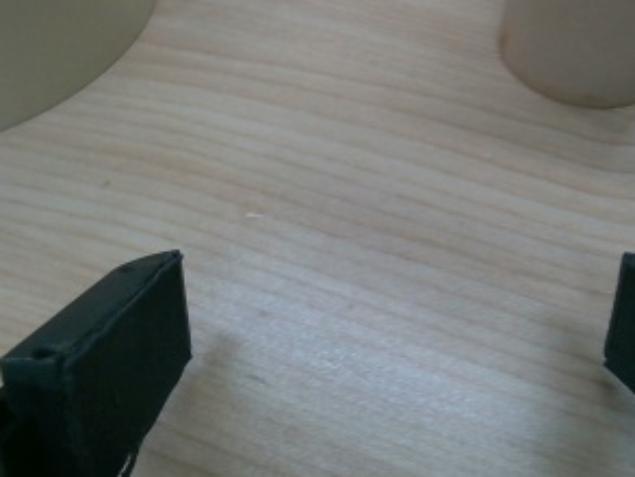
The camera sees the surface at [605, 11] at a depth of 10.7 cm.
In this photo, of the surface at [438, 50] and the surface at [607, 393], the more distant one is the surface at [438, 50].
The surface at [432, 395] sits 10.1 cm from the camera.
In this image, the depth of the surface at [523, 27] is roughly 12.9 cm.
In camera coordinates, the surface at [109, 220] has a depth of 12.9 cm.
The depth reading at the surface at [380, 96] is 14.3 cm.
